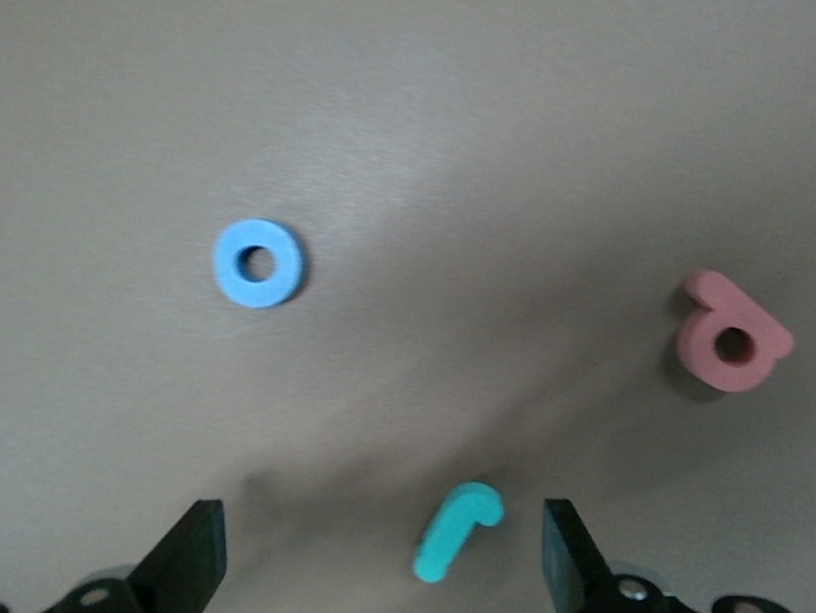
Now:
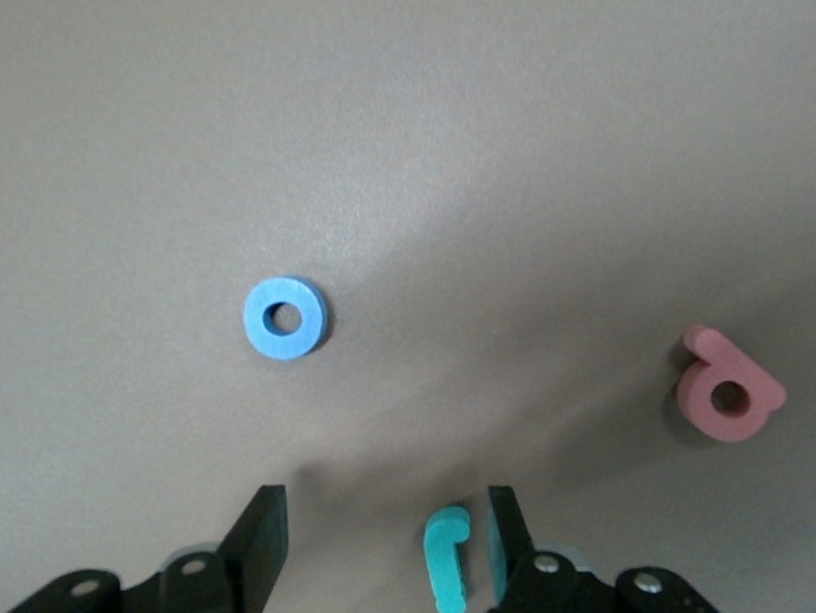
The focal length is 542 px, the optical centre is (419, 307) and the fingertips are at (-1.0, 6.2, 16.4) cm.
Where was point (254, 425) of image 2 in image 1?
[224, 386]
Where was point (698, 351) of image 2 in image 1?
[699, 296]
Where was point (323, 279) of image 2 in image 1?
[300, 222]
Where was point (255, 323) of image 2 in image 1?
[226, 269]
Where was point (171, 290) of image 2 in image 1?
[137, 236]
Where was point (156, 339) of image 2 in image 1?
[121, 289]
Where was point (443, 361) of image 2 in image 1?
[440, 329]
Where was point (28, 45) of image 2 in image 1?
out of view
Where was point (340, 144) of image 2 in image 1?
[317, 76]
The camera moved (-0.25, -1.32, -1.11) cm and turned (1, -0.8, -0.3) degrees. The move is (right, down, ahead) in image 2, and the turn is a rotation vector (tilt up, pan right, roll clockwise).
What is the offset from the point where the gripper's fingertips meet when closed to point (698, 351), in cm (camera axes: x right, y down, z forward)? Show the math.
Match in image 1: (699, 296)
Lens distortion: small
With the camera's turn undone = (699, 296) rotated by (-1, 0.8, 0.3) degrees = (709, 307)
Parallax in y = 307 − 351 = -44 px
Pixels from centre = 307 − 307 = 0 px
Depth = (focal length × move down − pixels from centre × move ahead) / parallax = (542 × (-1.32) − 0 × (-1.11)) / (-44) = (-715.44 − 0) / (-44) = -715.44 / (-44) = 16.3 cm
Right of the camera = (x − centre x) × depth / focal length = (698 − 419) × 16.3 / 542 = 8.4 cm
Down from the camera = (y − centre y) × depth / focal length = (351 − 307) × 16.3 / 542 = 1.3 cm
From the fingertips = (right, down, depth) − fingertips = (8.4, 1.3, 16.3) − (-1.0, 6.2, 16.4) = (9.4, -4.9, -0.1) cm
Would the fingertips close on that exact spot? no
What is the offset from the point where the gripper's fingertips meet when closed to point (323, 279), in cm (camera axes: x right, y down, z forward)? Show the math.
Match in image 1: (300, 222)
Lens distortion: small
With the camera's turn undone = (300, 222) rotated by (-1, 0.8, 0.3) degrees = (309, 231)
Parallax in y = 231 − 279 = -48 px
Pixels from centre = 231 − 307 = -76 px
Depth = (focal length × move down − pixels from centre × move ahead) / parallax = (542 × (-1.32) − (-76) × (-1.11)) / (-48) = (-715.44 − 84.36) / (-48) = -799.8 / (-48) = 16.7 cm
Right of the camera = (x − centre x) × depth / focal length = (323 − 419) × 16.7 / 542 = -3.0 cm
Down from the camera = (y − centre y) × depth / focal length = (279 − 307) × 16.7 / 542 = -0.9 cm
From the fingertips = (right, down, depth) − fingertips = (-3.0, -0.9, 16.7) − (-1.0, 6.2, 16.4) = (-2.0, -7.1, 0.3) cm
Would the fingertips close on that exact spot? no
